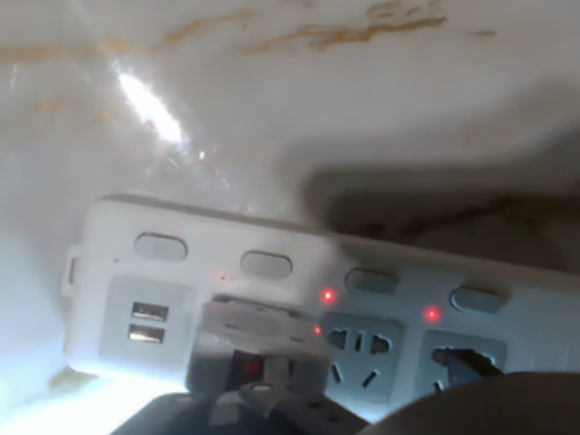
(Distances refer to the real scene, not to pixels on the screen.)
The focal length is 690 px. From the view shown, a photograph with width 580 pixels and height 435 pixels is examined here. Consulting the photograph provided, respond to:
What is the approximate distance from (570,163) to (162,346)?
0.631ft

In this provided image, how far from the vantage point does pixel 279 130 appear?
0.295 m

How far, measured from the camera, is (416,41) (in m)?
0.298

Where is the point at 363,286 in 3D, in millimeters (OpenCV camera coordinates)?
(29, 27, 273)

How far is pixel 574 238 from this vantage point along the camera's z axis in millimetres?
314

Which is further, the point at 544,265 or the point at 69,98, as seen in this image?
the point at 544,265

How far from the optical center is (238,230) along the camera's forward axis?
10.45 inches

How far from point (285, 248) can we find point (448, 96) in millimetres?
101

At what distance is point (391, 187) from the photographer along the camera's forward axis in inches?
11.92

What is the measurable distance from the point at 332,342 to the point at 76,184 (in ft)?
0.412

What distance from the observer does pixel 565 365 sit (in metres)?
0.286

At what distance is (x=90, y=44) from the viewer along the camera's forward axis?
0.283 meters

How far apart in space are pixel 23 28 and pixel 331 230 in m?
0.155

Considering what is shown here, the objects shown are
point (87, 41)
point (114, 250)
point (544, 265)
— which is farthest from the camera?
point (544, 265)

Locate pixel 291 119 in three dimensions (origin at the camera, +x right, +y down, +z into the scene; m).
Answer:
(0.001, -0.042, 0.295)

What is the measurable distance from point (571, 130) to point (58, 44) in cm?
22.3

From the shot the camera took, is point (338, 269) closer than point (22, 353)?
Yes

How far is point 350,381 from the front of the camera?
276mm

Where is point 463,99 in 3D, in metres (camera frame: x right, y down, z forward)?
(0.075, -0.051, 0.302)

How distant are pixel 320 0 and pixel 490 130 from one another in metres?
0.093

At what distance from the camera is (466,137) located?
30.4cm

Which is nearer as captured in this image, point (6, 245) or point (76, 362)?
point (76, 362)

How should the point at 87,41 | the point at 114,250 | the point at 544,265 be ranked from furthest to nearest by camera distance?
1. the point at 544,265
2. the point at 87,41
3. the point at 114,250
